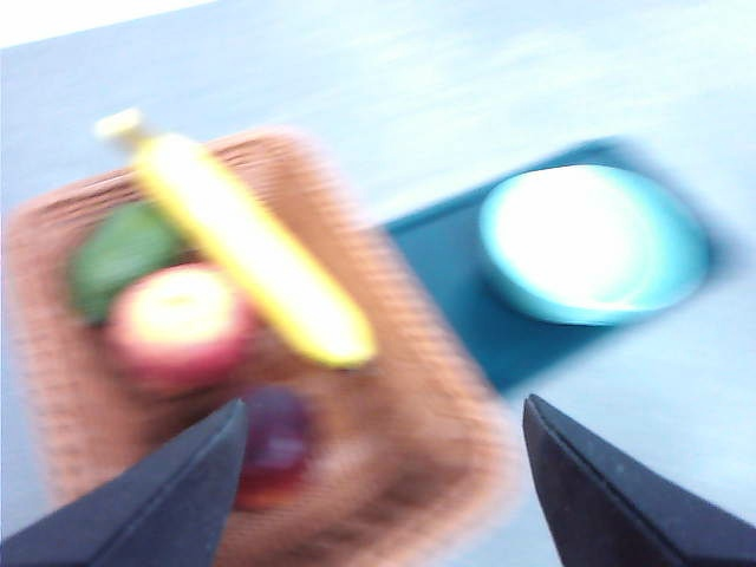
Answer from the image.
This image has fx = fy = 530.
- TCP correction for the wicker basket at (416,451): Right 0.6 inches, down 5.1 inches.
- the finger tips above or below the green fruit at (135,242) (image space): Below.
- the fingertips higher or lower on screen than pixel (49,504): Higher.
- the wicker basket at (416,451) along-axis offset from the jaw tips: 6.0 inches.
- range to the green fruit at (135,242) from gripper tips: 9.9 inches.
